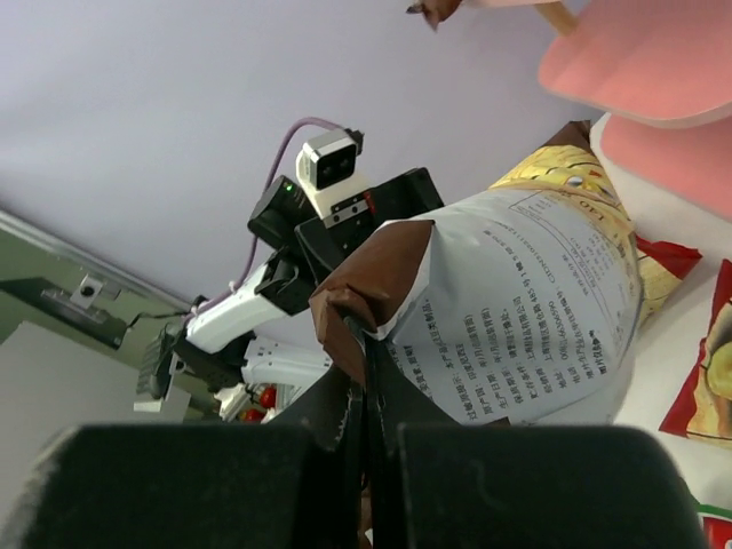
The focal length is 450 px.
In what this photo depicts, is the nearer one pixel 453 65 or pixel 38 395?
pixel 453 65

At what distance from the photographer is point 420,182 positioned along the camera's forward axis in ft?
1.34

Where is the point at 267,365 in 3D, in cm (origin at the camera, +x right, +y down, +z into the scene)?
(-15.7, 13.0, 67.9)

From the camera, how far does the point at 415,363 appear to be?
4.97 inches

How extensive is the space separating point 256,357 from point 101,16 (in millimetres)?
574

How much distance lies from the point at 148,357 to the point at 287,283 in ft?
2.25

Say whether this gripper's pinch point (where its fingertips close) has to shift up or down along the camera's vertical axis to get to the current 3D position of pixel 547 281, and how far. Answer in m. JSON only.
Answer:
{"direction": "up", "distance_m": 0.019}

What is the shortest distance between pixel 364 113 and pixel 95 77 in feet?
1.45

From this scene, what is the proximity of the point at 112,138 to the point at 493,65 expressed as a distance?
26.55 inches

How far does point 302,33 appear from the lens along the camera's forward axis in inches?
28.27

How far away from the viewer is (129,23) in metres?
0.69

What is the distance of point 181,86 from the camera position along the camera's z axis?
740 mm

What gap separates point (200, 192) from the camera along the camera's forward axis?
2.743ft

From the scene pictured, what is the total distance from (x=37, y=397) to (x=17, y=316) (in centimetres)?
46.7

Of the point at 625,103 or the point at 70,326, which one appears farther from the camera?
the point at 70,326

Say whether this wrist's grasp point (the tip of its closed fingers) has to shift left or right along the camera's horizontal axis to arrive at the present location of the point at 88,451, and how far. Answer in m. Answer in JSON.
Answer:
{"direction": "left", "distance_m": 0.019}

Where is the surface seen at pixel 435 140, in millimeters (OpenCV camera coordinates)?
(120, -259, 832)

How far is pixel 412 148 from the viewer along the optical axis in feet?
2.74

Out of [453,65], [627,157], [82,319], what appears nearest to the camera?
[627,157]

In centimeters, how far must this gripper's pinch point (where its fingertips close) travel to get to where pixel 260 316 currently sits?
44.4

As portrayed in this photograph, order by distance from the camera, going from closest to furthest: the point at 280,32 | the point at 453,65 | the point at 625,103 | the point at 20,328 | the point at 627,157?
the point at 625,103 → the point at 627,157 → the point at 280,32 → the point at 453,65 → the point at 20,328

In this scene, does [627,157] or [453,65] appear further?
[453,65]

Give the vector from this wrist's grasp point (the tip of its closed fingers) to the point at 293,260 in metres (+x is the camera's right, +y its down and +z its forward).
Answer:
(-0.082, -0.040, 0.339)

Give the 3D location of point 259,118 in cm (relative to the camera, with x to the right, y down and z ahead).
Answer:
(-19.5, -28.2, 78.0)

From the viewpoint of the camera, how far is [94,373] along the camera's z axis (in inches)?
86.07

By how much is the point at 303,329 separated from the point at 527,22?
0.73 m

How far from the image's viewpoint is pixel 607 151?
704 millimetres
